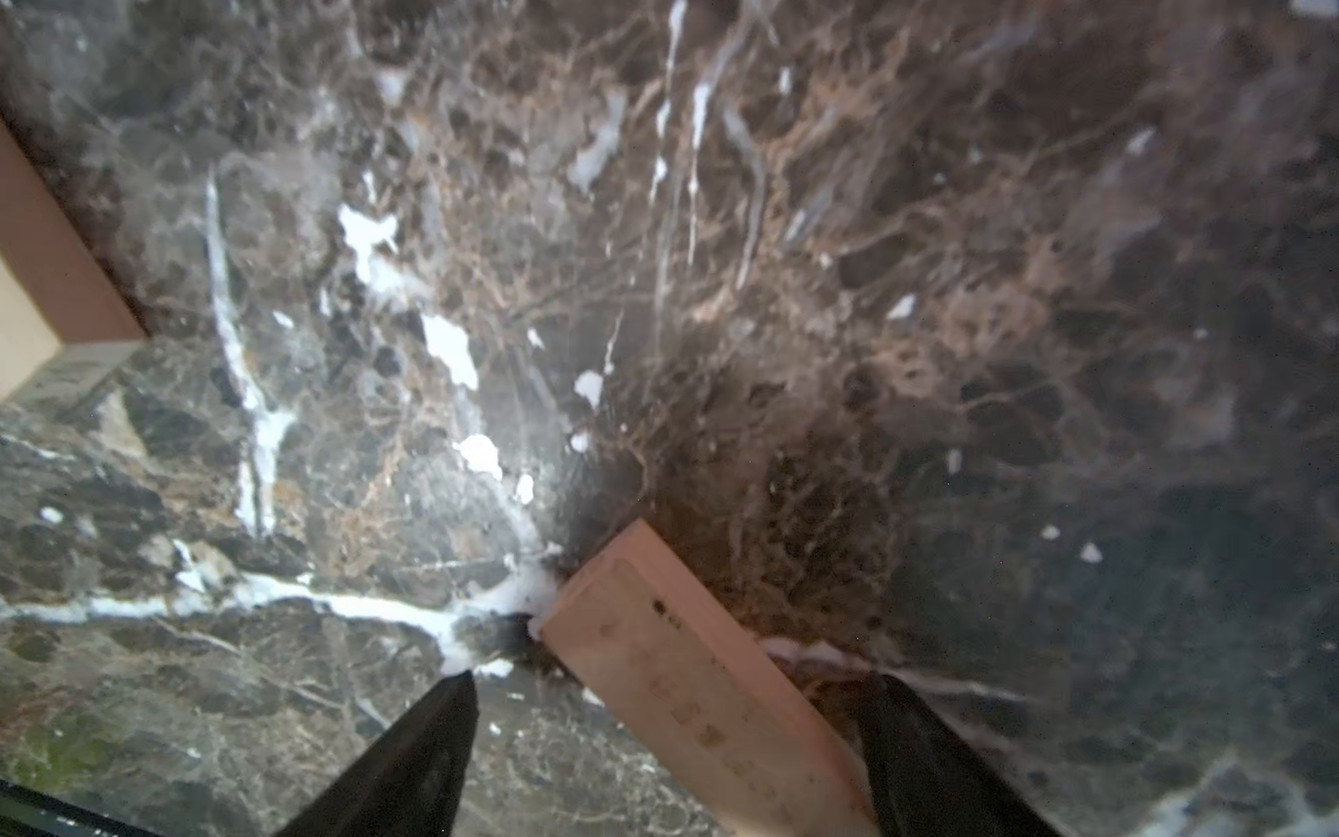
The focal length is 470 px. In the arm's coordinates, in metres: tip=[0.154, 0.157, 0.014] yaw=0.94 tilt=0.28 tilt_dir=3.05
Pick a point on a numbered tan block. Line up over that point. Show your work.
Numbered tan block: pixel (696, 673)
Going straight down, the gripper lands at: (666, 698)
Offset right in the picture ≈ 0.006 m
Offset up in the picture ≈ 0.011 m
Picture right, in the arm's axes = (cos(yaw), sin(yaw)) = (cos(0.94), sin(0.94)) = (0.590, 0.808)
Picture up, in the arm's axes = (-sin(yaw), cos(yaw)) = (-0.808, 0.590)
Move = offset right × picture right + offset up × picture up = 0.006 × (0.590, 0.808) + 0.011 × (-0.808, 0.590) = (-0.005, 0.011) m
Goal = tip + move = (0.154, 0.157) + (-0.005, 0.011) = (0.149, 0.168) m
Distance to move = √((-0.005)² + 0.011²) = 0.012 m
Lined up before moving (within 0.02 m)? 0.012 < 0.02, so yes
